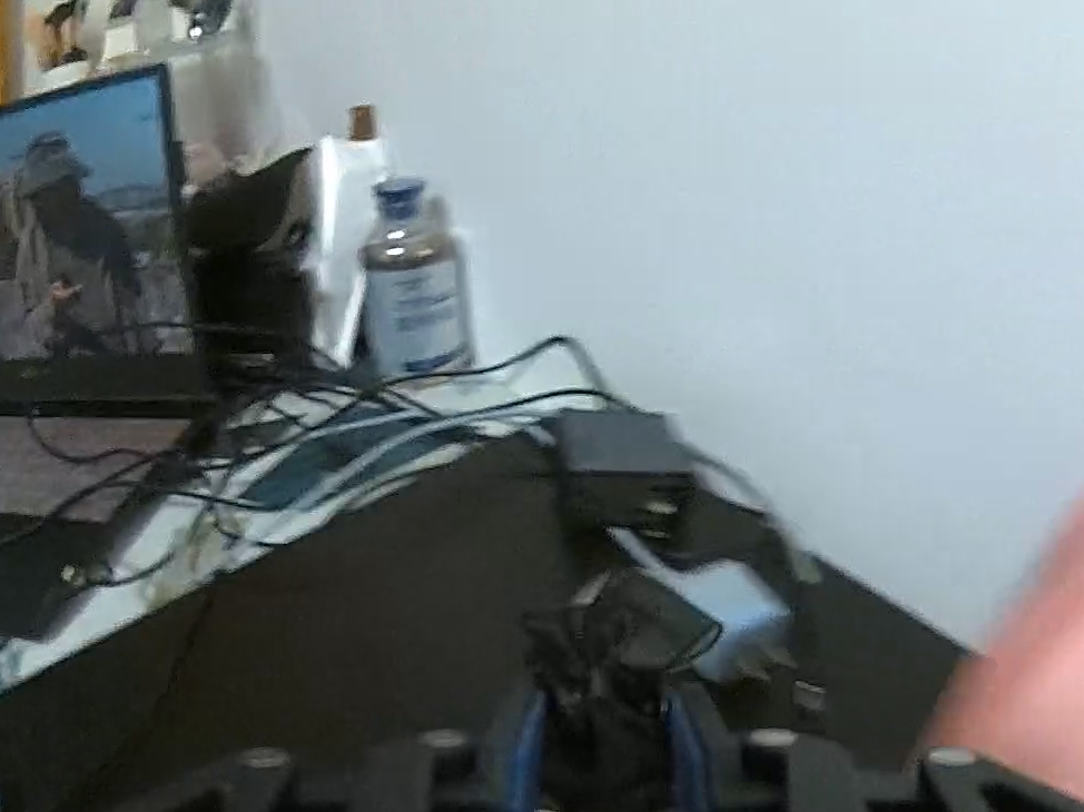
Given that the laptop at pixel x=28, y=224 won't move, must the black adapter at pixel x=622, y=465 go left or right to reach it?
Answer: Left
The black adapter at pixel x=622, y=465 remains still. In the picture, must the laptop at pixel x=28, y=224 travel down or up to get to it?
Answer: Down
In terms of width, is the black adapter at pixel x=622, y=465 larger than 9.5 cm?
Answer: No
